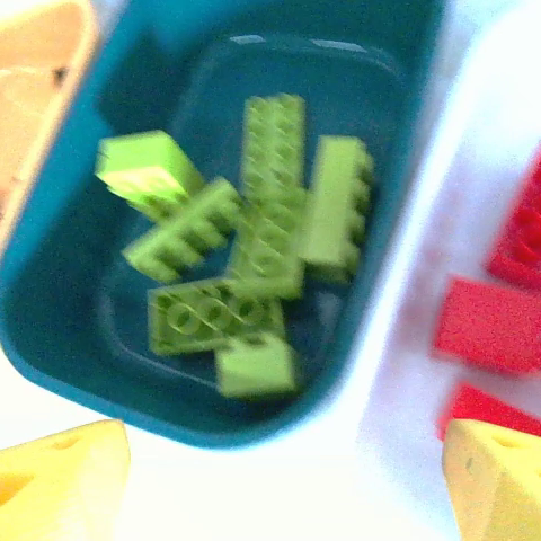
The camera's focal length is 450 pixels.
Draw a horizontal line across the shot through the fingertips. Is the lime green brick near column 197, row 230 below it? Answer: No.
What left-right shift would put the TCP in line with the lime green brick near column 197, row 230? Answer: Left by 1.7 inches.
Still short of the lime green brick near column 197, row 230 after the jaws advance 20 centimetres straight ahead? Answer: No.
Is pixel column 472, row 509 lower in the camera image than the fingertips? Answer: Yes.
